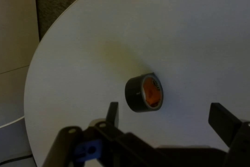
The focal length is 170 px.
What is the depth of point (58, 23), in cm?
30.4
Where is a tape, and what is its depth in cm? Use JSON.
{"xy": [141, 94], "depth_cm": 19.5}
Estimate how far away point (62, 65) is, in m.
0.348
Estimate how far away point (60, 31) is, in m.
0.310
